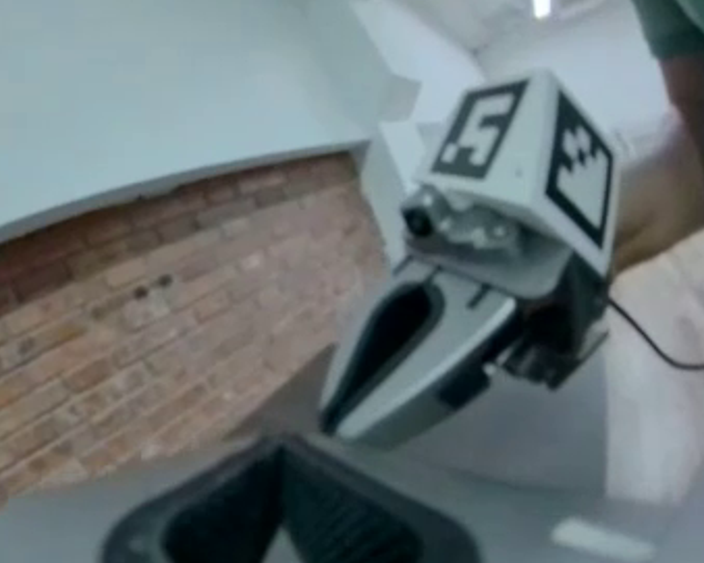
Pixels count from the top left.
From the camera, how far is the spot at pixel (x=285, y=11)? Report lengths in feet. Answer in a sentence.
The camera is 4 ft from the spot at pixel (x=285, y=11).
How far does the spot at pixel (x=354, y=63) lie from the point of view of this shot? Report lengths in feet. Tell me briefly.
Roughly 4 ft.
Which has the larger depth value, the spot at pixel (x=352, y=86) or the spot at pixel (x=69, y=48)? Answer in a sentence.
The spot at pixel (x=352, y=86) is the farther one.
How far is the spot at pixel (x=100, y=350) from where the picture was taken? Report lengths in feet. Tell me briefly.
Depth: 2 ft.
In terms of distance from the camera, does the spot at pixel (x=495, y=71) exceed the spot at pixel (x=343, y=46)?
yes
